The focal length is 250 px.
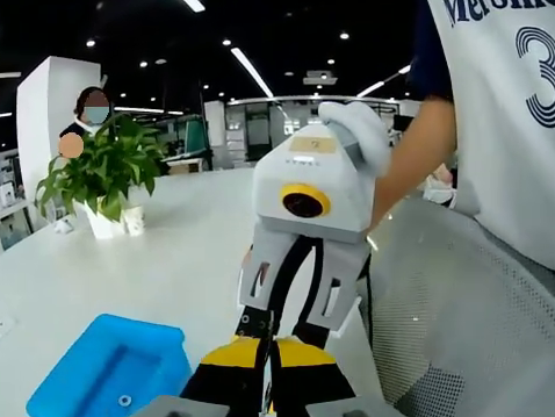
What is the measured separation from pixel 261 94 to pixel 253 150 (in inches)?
51.66

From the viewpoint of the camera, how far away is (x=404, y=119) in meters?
4.27

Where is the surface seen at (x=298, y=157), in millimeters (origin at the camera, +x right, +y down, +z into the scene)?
(11, -26, 123)

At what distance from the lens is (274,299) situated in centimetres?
15.7

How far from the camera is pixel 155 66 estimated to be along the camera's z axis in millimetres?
3370

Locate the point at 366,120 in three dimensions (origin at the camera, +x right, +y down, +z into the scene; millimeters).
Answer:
(51, -51, 129)

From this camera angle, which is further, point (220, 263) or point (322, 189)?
point (220, 263)

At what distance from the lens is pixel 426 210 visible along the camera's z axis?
26.9 centimetres

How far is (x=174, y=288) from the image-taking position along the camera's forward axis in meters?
0.36

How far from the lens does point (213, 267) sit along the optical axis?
0.43 meters

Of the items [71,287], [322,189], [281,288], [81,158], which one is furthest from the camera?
[81,158]

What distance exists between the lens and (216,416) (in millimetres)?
45

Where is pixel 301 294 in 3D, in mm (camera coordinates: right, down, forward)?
(36, 126, 346)

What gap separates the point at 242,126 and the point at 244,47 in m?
2.05

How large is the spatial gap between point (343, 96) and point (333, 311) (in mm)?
5953

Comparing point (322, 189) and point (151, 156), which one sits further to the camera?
point (151, 156)

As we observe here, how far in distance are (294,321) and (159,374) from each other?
7.11 inches

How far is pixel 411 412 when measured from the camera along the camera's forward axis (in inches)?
5.71

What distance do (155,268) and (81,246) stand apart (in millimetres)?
334

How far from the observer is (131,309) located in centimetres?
30.1

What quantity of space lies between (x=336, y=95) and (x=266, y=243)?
5.88 meters

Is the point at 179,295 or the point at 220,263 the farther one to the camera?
the point at 220,263

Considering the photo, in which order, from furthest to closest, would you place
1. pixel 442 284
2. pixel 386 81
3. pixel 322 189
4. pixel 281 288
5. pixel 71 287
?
pixel 386 81 > pixel 71 287 > pixel 442 284 > pixel 281 288 > pixel 322 189
